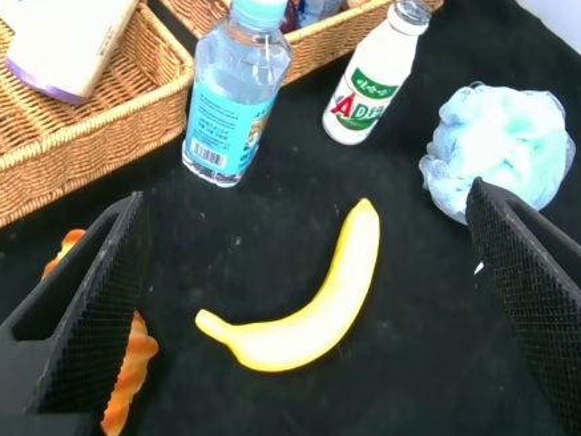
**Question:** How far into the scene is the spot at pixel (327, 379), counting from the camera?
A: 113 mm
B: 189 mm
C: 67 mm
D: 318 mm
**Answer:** D

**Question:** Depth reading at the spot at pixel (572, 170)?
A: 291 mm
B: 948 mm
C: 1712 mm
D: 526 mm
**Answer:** D

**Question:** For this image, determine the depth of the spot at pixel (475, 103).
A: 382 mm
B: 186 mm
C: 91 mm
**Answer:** A

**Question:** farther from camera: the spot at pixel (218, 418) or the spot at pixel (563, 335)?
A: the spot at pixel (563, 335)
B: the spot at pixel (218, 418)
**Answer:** B

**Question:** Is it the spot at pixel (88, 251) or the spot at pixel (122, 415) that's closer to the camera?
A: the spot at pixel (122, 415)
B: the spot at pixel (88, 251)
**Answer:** B

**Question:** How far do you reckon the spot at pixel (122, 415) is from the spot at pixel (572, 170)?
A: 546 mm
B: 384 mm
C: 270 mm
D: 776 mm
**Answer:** A

